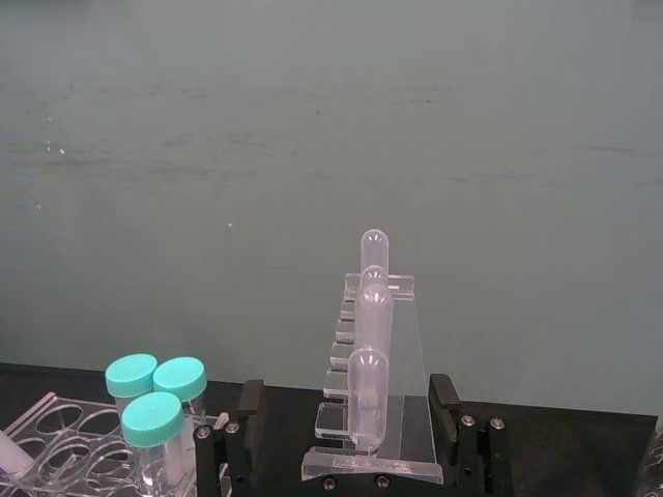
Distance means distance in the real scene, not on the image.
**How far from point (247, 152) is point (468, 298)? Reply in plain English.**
Measured point to point, point (468, 298) and point (247, 152) are 49.0 centimetres apart.

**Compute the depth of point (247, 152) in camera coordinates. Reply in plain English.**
The camera depth at point (247, 152) is 71.9 centimetres.

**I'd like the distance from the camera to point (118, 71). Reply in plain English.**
In camera coordinates, point (118, 71) has a depth of 69.6 centimetres.

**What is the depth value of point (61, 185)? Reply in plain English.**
Looking through the camera, point (61, 185) is about 79.2 centimetres away.

